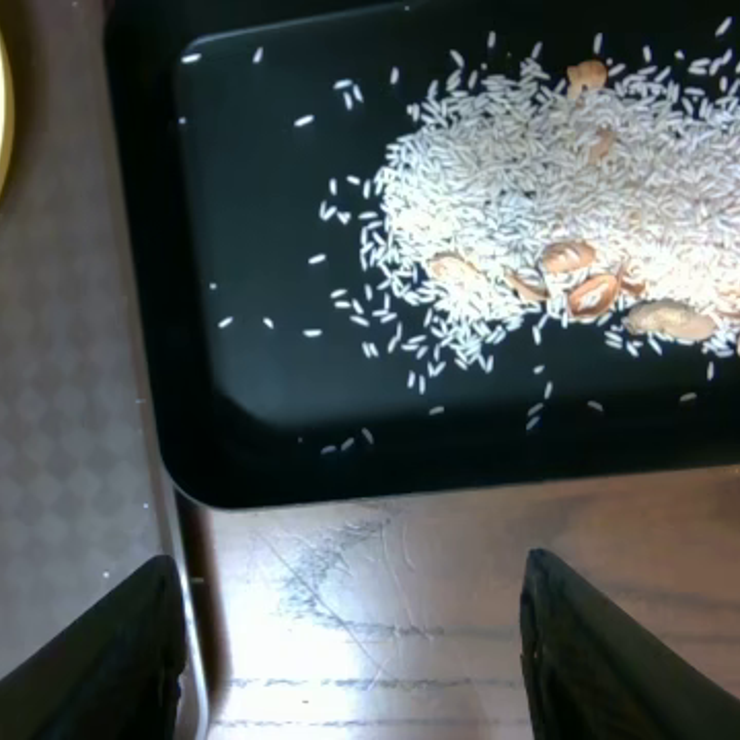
Q1. fingertips—the black tray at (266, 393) distance? (Unit: centimetres) Digits only.
A1. 17.4

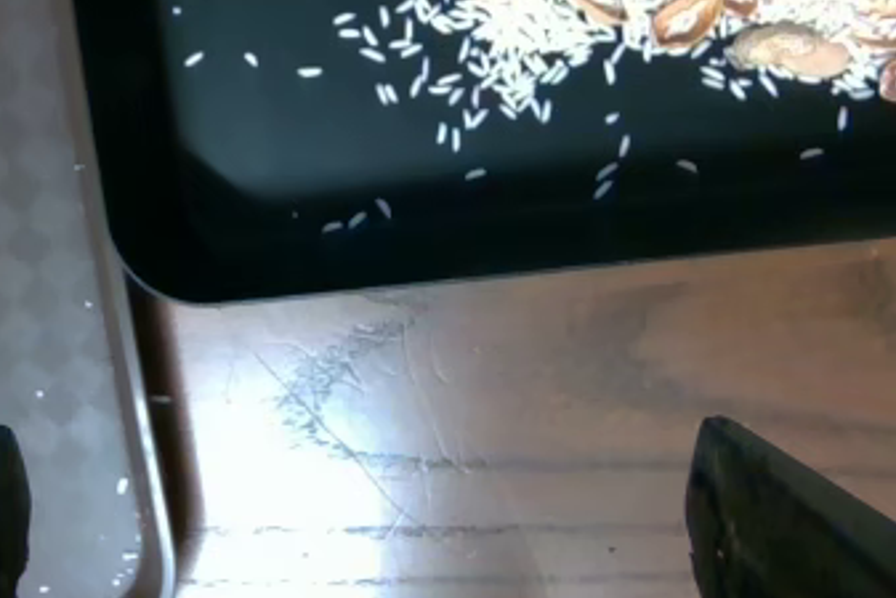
Q2. fingertips—the black tray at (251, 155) distance? (Unit: centimetres) Digits only.
A2. 17.0

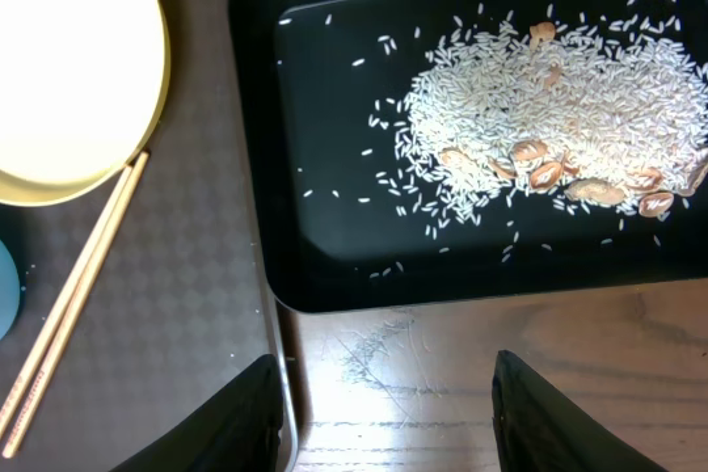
Q3. fingertips—the black tray at (334, 240) distance? (Unit: centimetres) Digits only.
A3. 17.2

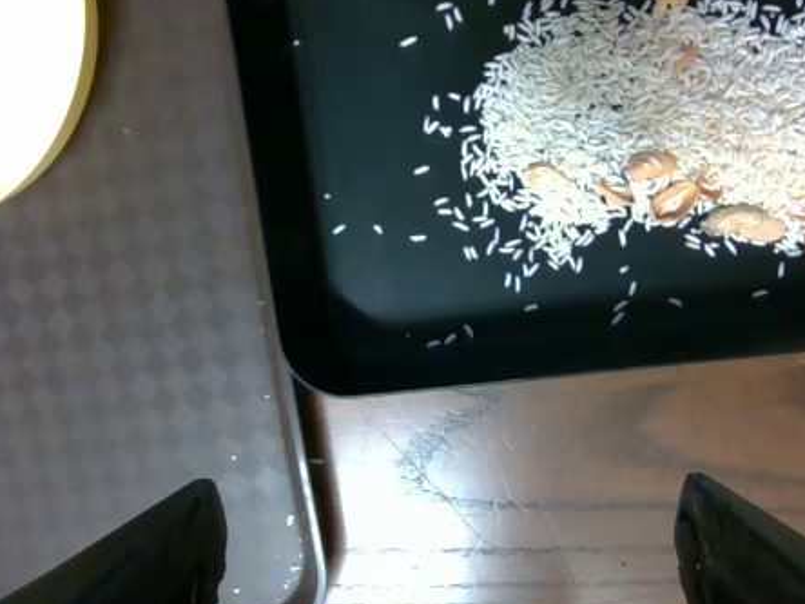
Q4. fingertips—the black tray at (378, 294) distance? (Unit: centimetres) Digits only.
A4. 17.0

